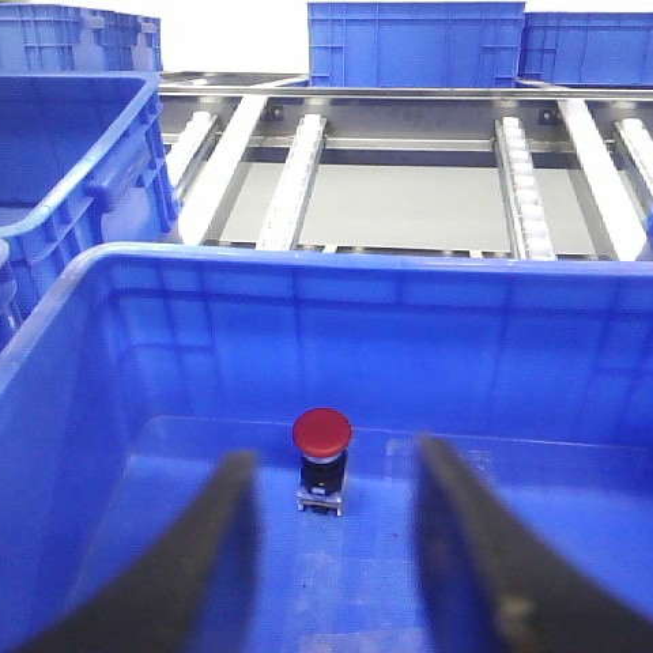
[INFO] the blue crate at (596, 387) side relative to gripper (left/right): right
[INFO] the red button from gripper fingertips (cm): 31.9
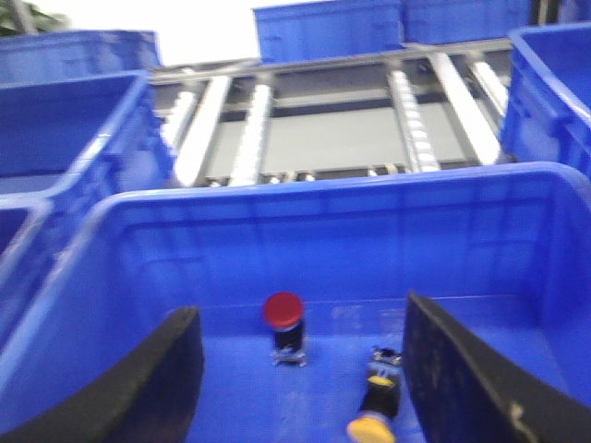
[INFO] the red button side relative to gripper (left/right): left
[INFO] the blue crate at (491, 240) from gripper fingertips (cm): 37.2
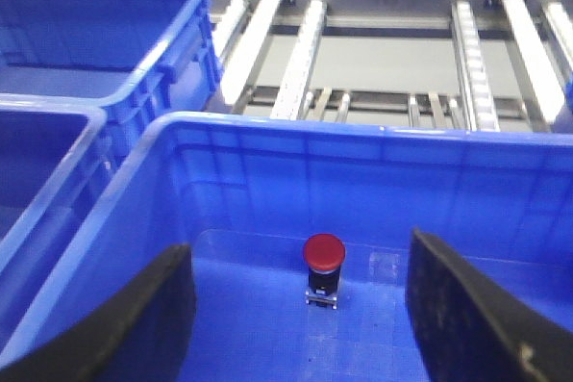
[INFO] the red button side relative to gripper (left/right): right
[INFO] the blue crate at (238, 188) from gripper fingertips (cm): 37.7
